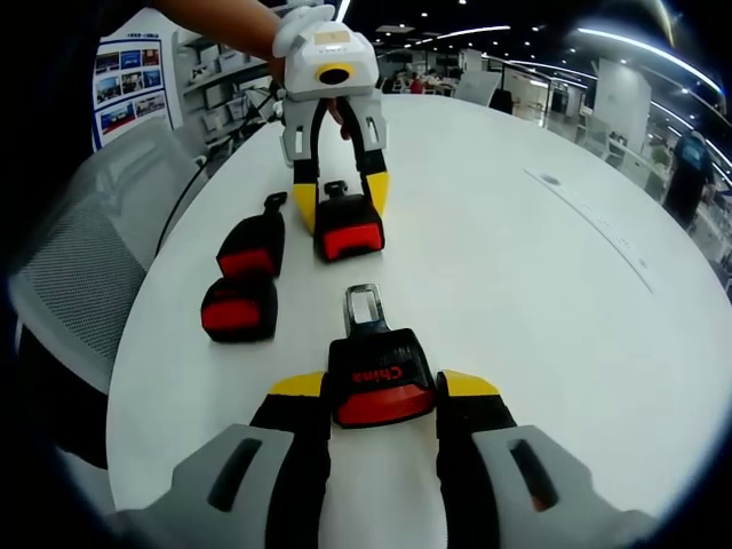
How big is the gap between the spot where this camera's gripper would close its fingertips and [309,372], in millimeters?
41

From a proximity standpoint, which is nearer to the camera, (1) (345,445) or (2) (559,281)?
(1) (345,445)

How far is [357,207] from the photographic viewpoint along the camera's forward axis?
196 mm

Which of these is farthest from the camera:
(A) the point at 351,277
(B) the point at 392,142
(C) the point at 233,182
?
(B) the point at 392,142

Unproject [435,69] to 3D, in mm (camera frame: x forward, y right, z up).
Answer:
(3945, 1394, 4551)

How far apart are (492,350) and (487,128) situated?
2.288ft

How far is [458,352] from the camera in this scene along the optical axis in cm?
13.0

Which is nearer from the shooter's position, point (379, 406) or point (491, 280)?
point (379, 406)

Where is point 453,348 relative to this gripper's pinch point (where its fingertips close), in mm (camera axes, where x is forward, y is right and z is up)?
(7, 43, 16)

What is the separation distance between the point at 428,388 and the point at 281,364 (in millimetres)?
86

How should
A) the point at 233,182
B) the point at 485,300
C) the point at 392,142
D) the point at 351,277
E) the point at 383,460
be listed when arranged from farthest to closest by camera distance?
the point at 392,142
the point at 233,182
the point at 351,277
the point at 485,300
the point at 383,460

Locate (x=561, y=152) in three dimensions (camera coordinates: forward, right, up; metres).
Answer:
(0.478, 0.539, 0.338)

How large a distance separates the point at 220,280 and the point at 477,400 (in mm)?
168

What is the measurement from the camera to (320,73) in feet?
0.438

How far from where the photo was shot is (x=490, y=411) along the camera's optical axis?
0.067m

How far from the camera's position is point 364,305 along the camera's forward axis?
0.510 ft

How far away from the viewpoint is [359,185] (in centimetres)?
28.9

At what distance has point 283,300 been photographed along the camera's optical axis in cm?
16.5

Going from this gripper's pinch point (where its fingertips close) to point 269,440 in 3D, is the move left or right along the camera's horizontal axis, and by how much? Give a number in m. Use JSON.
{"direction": "left", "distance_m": 0.035}

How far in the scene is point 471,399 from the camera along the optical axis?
76 mm

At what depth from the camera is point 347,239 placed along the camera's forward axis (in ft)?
0.581

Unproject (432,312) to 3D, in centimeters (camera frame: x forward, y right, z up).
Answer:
(15.2, 3.8, -2.8)

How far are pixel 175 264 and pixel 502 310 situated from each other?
0.316 meters

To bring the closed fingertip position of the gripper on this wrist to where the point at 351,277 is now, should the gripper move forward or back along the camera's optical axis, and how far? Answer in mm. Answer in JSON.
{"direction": "forward", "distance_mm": 53}

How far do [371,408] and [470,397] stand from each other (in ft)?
0.139

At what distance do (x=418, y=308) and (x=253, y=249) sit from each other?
0.123m

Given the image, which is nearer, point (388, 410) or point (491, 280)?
point (388, 410)
